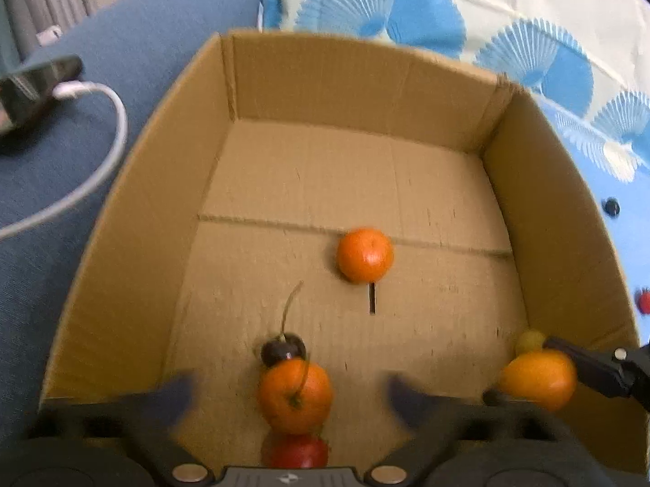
Input: Bucketing x into two bins where bin 0 is the left half, which does the part of the blue cushion at [1, 295] fall in, column 1 or column 0?
Options: column 0 | column 1
Output: column 0
Input: Want the blue cushion at [1, 295] farther from the image centre? Push it from which side, left or right?
Options: left | right
Output: right
